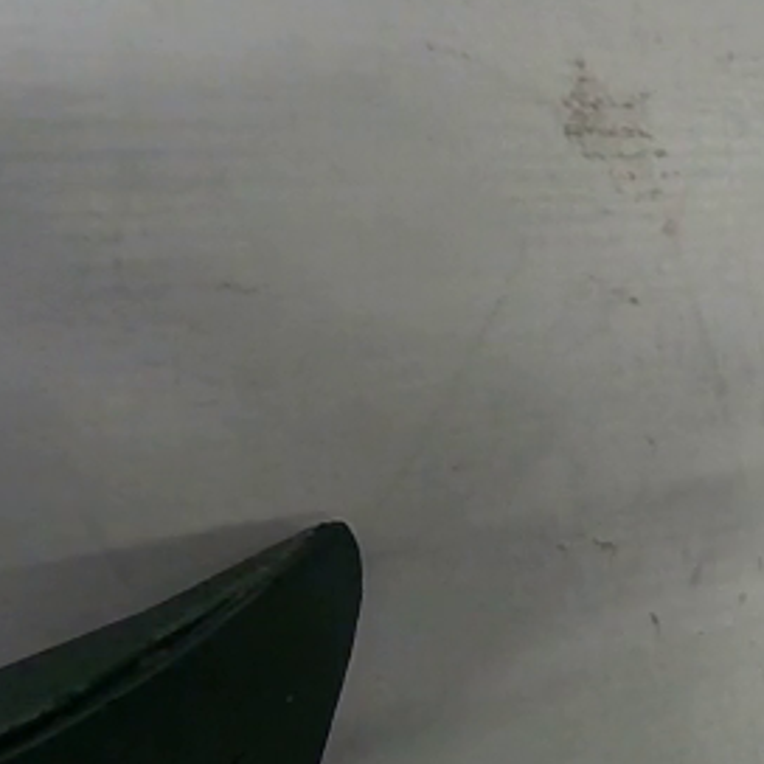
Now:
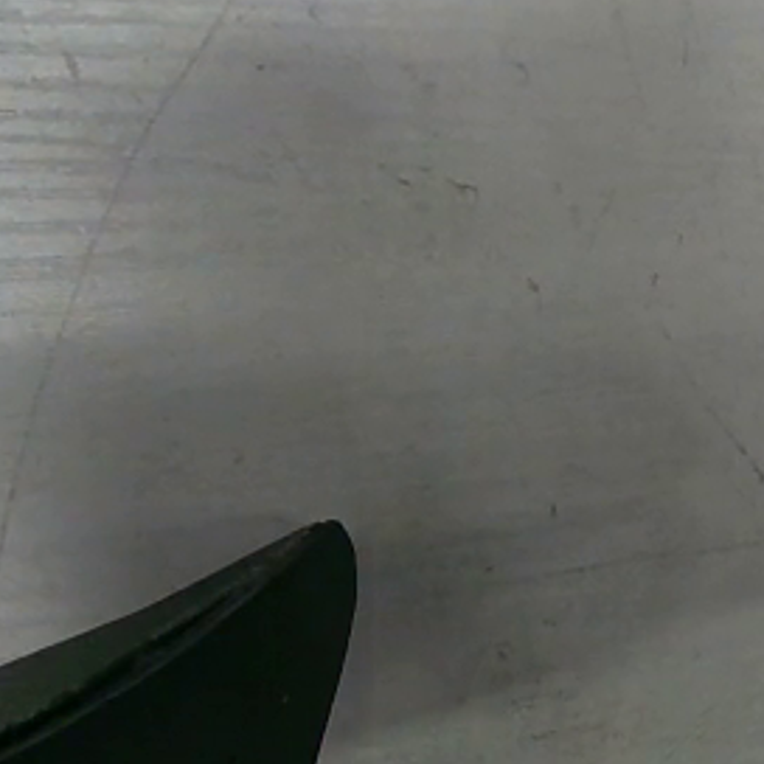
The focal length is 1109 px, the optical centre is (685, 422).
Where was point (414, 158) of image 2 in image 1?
[571, 528]
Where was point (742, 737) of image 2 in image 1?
out of view
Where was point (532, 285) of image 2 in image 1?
[655, 619]
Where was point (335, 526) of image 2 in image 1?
on the gripper
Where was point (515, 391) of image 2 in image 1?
[640, 709]
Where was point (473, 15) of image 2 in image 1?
[618, 406]
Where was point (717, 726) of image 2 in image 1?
out of view
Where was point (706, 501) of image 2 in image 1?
out of view
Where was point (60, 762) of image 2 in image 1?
on the gripper
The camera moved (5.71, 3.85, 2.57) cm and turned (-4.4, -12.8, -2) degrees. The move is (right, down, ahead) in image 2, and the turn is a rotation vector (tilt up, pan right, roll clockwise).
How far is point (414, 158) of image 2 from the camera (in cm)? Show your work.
Same point in image 1: (571, 528)
Lens distortion: small
Corrected for the turn = (571, 528) rotated by (4.4, 12.8, 2) degrees = (818, 443)
Disparity in x = 818 - 414 = 404 px
Pixels from centre = 818 - 685 = 133 px
Depth = (focal length × move right - pixels from centre × move ahead) / disparity = (1109 × 5.71 - 133 × 2.57) / 404 = (6332.39 - 341.81) / 404 = 5990.58 / 404 = 14.8 cm
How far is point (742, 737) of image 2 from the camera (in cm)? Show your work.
Same point in image 1: out of view, so can't triangulate
Depth ≈ 18.6 cm
